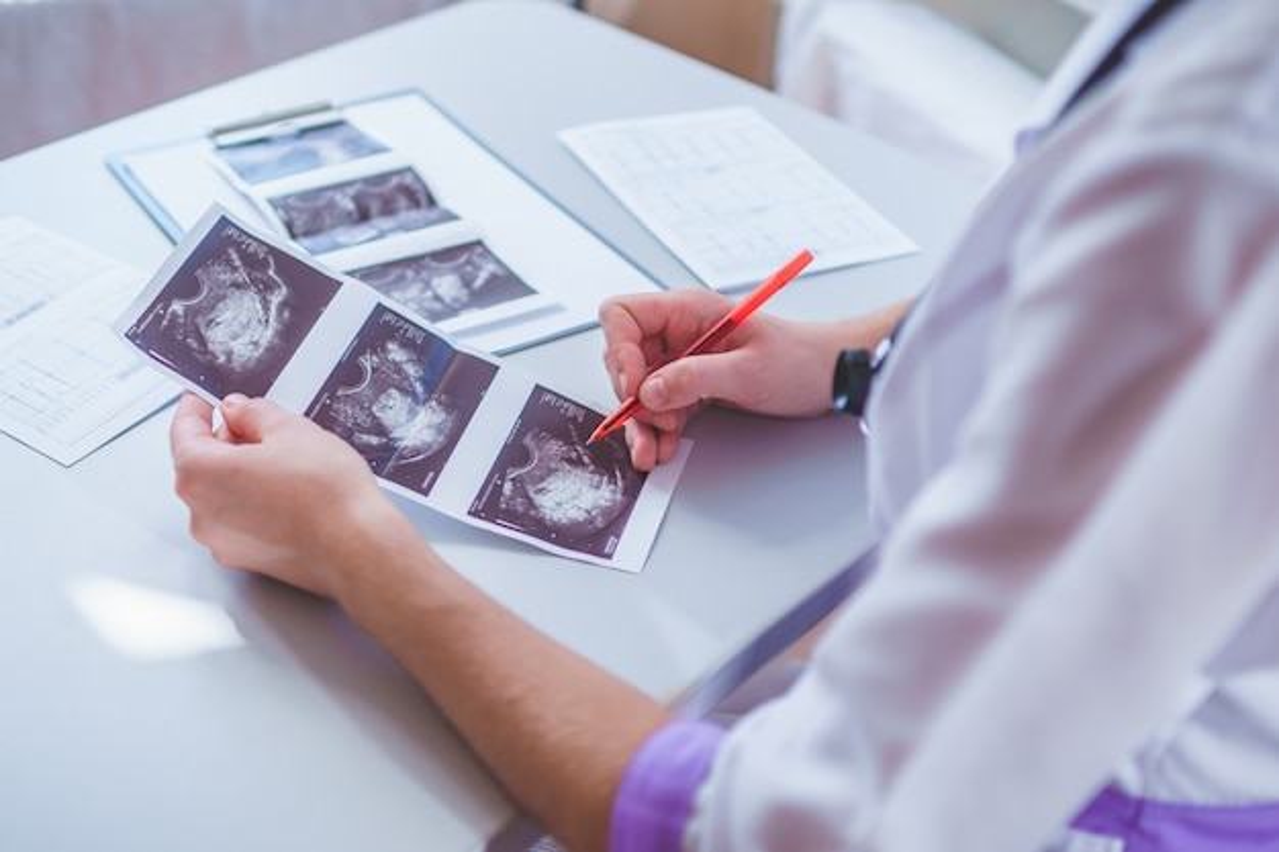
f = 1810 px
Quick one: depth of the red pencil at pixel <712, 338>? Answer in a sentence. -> The distance from the camera to the red pencil at pixel <712, 338> is 36.6 inches.
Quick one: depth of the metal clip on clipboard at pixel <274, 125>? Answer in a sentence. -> The distance from the camera to the metal clip on clipboard at pixel <274, 125> is 43.0 inches.
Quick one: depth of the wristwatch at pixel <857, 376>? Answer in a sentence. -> The distance from the camera to the wristwatch at pixel <857, 376> is 35.3 inches.
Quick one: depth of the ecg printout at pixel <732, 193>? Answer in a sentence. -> The distance from the camera to the ecg printout at pixel <732, 193> is 43.9 inches.
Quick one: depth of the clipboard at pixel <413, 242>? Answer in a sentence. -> The distance from the camera to the clipboard at pixel <413, 242> is 39.6 inches.
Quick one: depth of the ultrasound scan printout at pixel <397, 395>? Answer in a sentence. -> The distance from the camera to the ultrasound scan printout at pixel <397, 395> is 34.8 inches.
